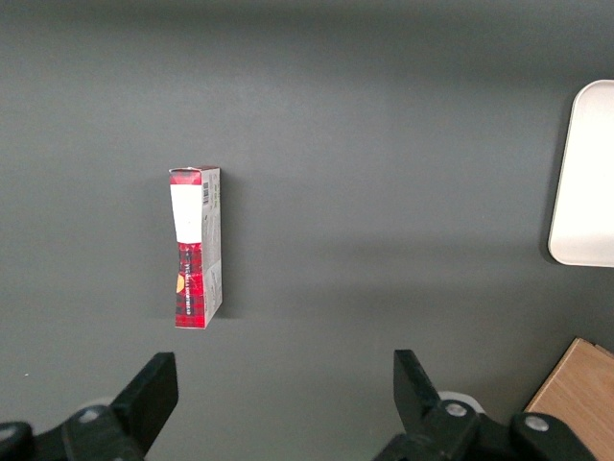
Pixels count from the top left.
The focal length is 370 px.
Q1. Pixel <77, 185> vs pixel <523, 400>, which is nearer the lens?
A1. pixel <77, 185>

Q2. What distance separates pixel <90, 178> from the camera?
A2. 20.8 inches

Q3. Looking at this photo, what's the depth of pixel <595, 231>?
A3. 21.5 inches

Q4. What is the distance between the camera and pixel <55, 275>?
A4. 21.9 inches

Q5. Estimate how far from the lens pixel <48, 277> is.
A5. 21.9 inches

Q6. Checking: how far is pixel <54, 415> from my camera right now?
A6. 24.2 inches

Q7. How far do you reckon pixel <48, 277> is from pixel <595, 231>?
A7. 32.2 inches

